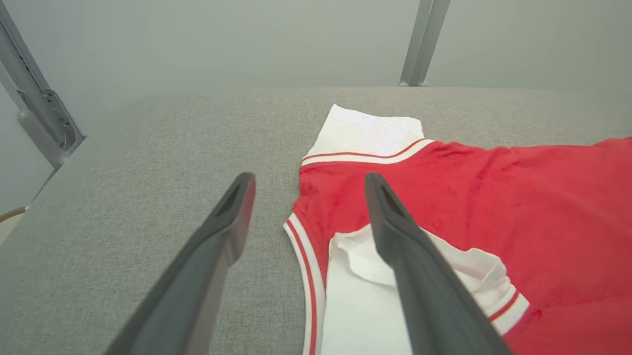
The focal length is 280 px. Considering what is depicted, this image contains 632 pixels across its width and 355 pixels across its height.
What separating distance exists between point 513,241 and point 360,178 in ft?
0.469

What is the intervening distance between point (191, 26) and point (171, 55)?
0.095 meters

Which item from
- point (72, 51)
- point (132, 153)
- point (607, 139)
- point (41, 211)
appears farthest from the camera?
point (72, 51)

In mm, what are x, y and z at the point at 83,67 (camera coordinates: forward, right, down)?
(650, -602, -287)

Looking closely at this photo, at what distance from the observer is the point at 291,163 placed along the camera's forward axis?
0.307m

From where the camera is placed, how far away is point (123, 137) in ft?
1.140

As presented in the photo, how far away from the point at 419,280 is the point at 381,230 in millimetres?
20

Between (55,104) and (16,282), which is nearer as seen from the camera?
(16,282)

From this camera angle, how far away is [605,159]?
33.2 cm

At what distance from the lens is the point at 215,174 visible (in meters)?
0.291

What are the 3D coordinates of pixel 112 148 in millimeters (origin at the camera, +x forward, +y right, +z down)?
(330, -259, -37)

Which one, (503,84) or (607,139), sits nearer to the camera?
(607,139)

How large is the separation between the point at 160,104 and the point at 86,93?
503mm

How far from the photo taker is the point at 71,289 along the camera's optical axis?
8.00 inches

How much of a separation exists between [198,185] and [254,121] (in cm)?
12.6

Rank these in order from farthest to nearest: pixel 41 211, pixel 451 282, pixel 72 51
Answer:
pixel 72 51
pixel 41 211
pixel 451 282

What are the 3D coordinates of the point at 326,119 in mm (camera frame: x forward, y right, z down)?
(367, 13, -78)

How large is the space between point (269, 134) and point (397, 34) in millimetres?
544

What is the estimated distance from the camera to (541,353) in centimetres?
18.7

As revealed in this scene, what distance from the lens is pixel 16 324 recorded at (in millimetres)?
184

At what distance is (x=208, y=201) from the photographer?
0.265 meters

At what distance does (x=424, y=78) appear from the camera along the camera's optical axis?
79.8 cm

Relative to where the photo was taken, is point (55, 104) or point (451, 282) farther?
point (55, 104)
